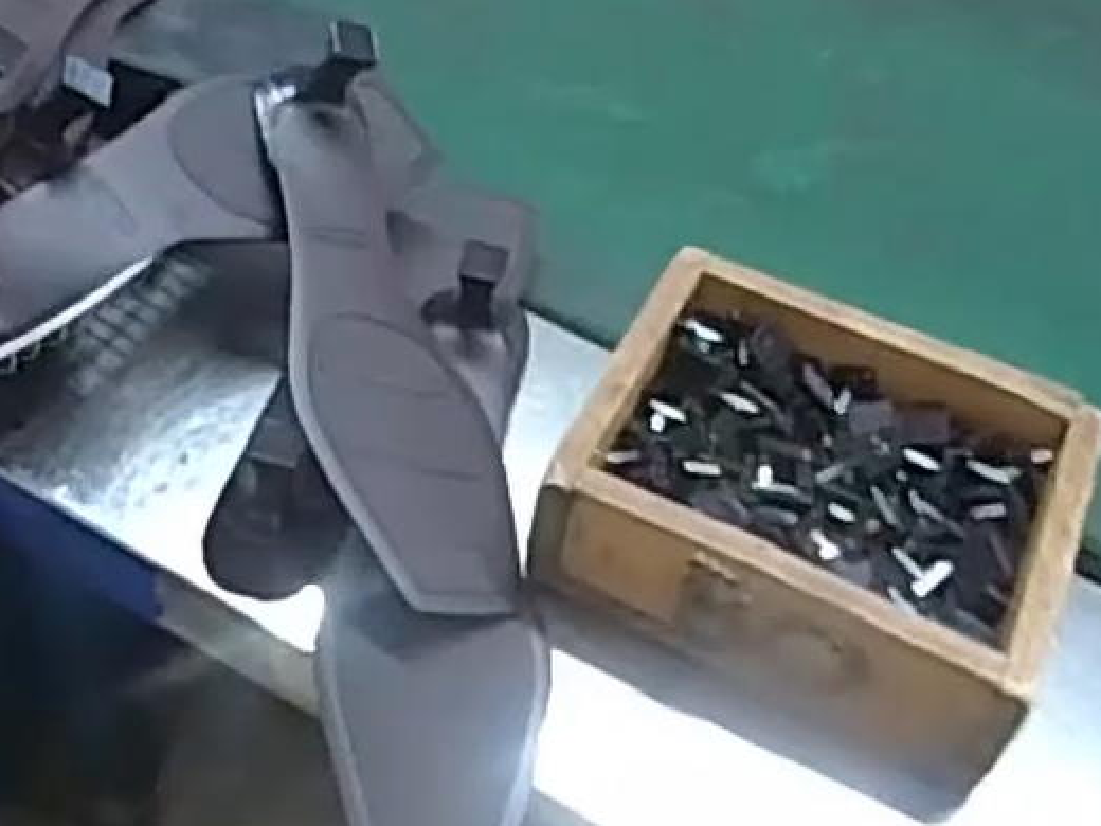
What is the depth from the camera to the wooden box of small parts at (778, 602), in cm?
57.3
